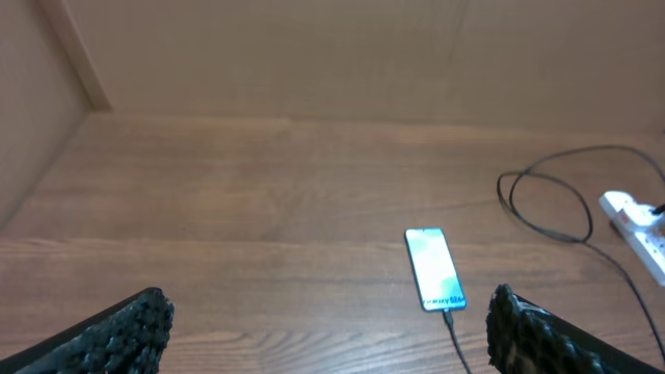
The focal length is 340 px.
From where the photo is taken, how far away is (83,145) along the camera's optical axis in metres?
0.764

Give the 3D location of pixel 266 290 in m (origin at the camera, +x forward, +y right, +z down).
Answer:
(0.568, -0.113, 0.173)

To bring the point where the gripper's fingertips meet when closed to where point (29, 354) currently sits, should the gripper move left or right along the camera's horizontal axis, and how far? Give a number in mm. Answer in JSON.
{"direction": "left", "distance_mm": 52}

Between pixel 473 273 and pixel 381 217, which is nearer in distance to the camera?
pixel 473 273

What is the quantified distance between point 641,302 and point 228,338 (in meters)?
0.715

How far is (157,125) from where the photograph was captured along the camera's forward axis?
0.826 m

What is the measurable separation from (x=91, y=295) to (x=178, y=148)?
356 mm

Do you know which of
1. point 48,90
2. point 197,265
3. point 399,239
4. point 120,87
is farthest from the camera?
point 120,87

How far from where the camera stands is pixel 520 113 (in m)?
0.881

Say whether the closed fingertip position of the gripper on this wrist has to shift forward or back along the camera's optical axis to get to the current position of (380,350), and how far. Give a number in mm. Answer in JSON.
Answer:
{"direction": "forward", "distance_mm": 421}

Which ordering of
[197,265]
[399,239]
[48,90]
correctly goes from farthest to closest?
[48,90], [399,239], [197,265]

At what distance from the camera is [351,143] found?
2.706 feet

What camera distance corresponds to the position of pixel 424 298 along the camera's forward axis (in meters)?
0.570

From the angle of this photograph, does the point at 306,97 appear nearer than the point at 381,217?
No

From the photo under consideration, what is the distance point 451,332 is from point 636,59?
774mm

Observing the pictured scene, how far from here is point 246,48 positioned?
0.740m

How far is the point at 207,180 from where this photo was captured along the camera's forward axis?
0.720 meters

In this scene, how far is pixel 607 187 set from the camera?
2.556 ft

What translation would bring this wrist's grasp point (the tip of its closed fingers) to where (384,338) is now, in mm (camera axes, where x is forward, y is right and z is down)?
(432, 81, 203)

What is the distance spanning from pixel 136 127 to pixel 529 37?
3.057ft

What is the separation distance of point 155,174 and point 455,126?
74.1 cm

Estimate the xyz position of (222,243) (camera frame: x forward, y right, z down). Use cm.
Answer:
(62.1, -20.4, 10.3)

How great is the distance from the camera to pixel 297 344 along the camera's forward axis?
1.689 feet

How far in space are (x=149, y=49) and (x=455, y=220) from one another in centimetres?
75.6

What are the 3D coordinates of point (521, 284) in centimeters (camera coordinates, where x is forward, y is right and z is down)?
(60.3, 33.8, 17.4)

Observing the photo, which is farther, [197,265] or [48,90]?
[48,90]

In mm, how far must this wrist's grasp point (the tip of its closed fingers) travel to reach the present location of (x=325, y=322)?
479
